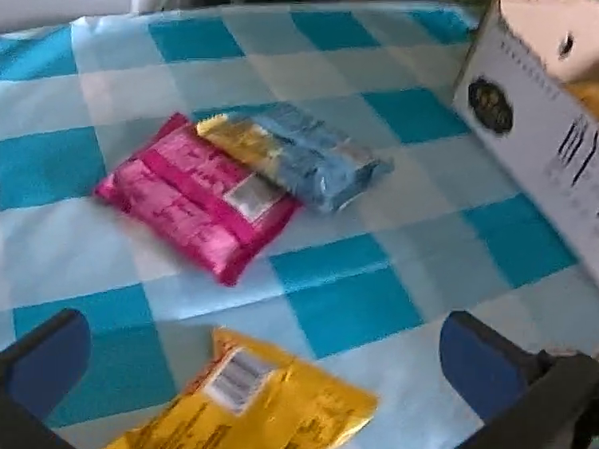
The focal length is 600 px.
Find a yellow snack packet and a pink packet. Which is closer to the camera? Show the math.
Yellow snack packet: at (262, 413), depth: about 19.1 cm
Pink packet: at (199, 200), depth: about 26.3 cm
Depths: 19.1 < 26.3
Closer to the camera: yellow snack packet
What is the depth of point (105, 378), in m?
0.208
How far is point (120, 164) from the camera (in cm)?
29.2
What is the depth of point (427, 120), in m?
0.365
